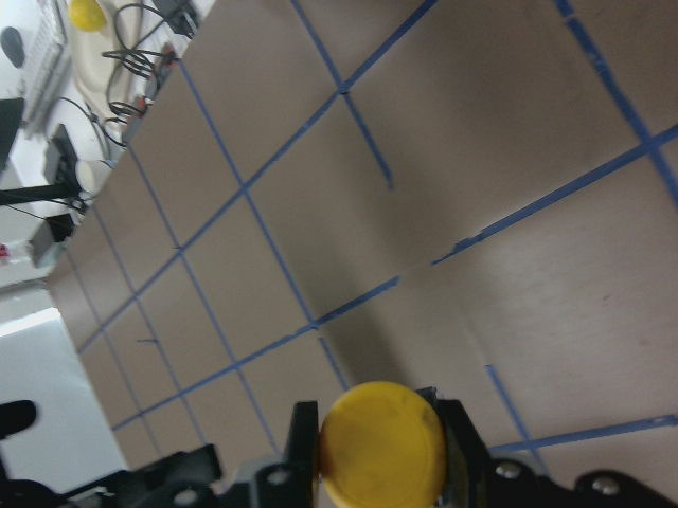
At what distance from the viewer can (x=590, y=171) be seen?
1.496ft

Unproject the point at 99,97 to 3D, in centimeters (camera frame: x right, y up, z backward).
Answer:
(-53.1, 34.3, -107.8)

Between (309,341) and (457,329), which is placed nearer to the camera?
(457,329)

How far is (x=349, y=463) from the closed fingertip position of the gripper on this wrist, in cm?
2.0

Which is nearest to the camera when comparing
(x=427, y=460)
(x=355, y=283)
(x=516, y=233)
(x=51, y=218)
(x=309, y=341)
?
(x=427, y=460)

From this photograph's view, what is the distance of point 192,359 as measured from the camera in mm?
1002

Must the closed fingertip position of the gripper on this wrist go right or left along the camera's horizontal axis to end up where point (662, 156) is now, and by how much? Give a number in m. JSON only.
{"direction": "right", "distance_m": 0.262}

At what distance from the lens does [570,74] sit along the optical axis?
0.447 m

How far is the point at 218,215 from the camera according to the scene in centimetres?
83.0

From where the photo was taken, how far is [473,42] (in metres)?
0.494

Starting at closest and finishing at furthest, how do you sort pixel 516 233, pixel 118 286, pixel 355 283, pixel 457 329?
pixel 516 233 → pixel 457 329 → pixel 355 283 → pixel 118 286

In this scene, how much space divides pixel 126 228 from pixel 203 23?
0.489 metres

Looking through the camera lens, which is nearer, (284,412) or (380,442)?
(380,442)

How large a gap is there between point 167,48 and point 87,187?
0.420 m

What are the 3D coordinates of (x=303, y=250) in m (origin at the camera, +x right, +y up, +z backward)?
(-0.055, 0.006, -0.721)

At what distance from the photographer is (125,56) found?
965 millimetres

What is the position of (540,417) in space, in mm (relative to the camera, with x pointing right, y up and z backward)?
(223, -183, -550)

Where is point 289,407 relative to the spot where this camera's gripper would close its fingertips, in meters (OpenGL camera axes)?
(-0.099, -0.205, -0.680)

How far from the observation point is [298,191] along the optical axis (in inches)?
27.50

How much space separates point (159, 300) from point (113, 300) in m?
0.209

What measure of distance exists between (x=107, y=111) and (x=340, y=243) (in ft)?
2.324

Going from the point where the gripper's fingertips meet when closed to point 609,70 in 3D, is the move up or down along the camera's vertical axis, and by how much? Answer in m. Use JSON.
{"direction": "up", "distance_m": 0.218}

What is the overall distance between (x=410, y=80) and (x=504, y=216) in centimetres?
18.2

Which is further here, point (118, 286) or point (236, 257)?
point (118, 286)

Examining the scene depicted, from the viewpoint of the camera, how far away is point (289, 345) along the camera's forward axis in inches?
31.47

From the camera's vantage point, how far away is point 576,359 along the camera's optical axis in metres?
0.509

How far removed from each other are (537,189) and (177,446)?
1016 mm
